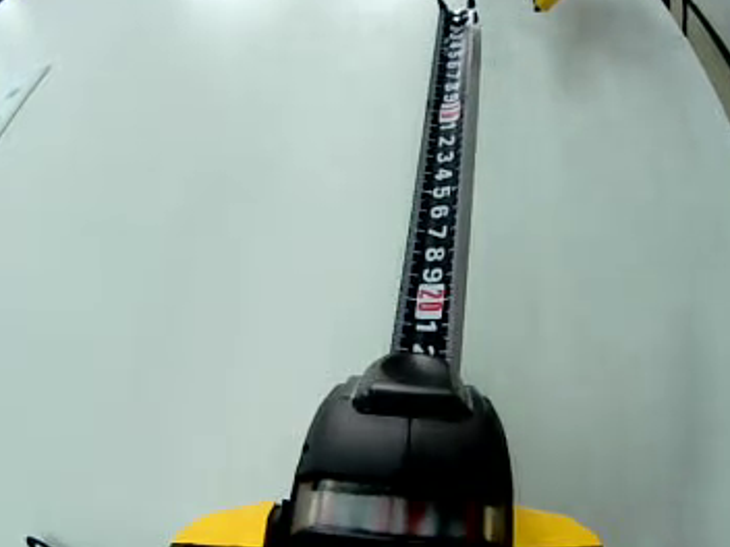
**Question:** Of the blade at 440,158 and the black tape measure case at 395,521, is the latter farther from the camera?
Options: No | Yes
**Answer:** No

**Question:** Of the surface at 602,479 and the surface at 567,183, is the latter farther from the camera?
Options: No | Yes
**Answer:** Yes

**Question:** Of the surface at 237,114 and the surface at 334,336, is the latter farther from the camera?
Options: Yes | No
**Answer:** No

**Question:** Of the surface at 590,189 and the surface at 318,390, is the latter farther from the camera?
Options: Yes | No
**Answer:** No

